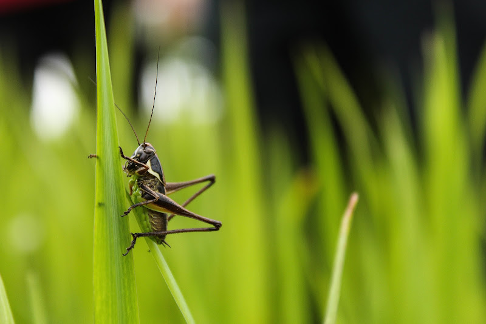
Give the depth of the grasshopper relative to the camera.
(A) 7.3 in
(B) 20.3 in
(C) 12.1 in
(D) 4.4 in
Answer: (D) 4.4 in
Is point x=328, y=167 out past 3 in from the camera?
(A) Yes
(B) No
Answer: (A) Yes
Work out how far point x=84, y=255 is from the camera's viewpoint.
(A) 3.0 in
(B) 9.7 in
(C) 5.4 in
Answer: (C) 5.4 in
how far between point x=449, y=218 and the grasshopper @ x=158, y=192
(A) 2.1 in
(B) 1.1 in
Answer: (A) 2.1 in
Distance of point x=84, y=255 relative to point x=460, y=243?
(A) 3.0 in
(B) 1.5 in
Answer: (A) 3.0 in
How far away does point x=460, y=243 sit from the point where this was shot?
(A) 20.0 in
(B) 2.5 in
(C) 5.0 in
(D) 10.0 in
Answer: (C) 5.0 in
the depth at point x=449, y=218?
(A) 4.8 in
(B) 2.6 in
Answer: (A) 4.8 in
